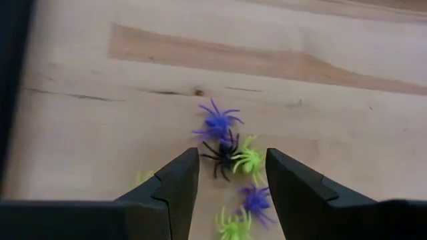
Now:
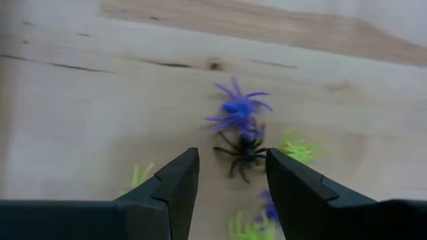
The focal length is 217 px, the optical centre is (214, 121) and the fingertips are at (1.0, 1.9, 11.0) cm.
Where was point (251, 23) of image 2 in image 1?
[225, 59]
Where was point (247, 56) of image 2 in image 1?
[224, 84]
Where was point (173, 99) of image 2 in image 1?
[165, 118]
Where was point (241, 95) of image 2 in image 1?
[219, 113]
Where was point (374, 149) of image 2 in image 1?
[325, 152]
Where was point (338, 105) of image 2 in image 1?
[296, 119]
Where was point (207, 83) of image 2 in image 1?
[192, 105]
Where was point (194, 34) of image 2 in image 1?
[182, 69]
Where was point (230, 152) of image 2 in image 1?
[213, 157]
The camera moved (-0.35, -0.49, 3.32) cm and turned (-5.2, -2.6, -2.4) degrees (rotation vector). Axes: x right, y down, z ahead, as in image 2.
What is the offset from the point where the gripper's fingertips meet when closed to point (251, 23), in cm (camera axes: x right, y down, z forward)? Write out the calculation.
In image 1: (225, 59)
Lens distortion: small
Corrected for the turn = (225, 59) rotated by (5.2, 2.6, 2.4) degrees = (239, 38)
Parallax in y = 38 - 23 = 15 px
Pixels from centre = 38 - 121 = -83 px
Depth = (focal length * move down - pixels from centre * move ahead) / parallax = (217 * (-0.49) - (-83) * 3.32) / 15 = (-106.33 - (-275.56)) / 15 = 169.23 / 15 = 11.3 cm
Right of the camera = (x - centre x) * depth / focal length = (251 - 214) * 11.3 / 217 = 1.9 cm
Down from the camera = (y - centre y) * depth / focal length = (23 - 121) * 11.3 / 217 = -5.1 cm
Offset = (right, down, depth) - fingertips = (1.9, -5.1, 11.3) - (1.0, 1.9, 11.0) = (0.9, -7.0, 0.3) cm
Between the fingers? no
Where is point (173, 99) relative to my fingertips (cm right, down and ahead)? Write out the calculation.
In image 1: (165, 118)
Lens distortion: small
Corrected for the turn = (165, 118) rotated by (5.2, 2.6, 2.4) degrees = (176, 97)
Parallax in x = 176 - 173 = 3 px, too small to triangulate
Depth: about 11.5 cm
Right of the camera = (x - centre x) * depth / focal length = (173 - 214) * 11.5 / 217 = -2.2 cm
Down from the camera = (y - centre y) * depth / focal length = (99 - 121) * 11.5 / 217 = -1.2 cm
Offset = (right, down, depth) - fingertips = (-2.2, -1.2, 11.5) - (1.0, 1.9, 11.0) = (-3.2, -3.1, 0.5) cm
Between the fingers? no
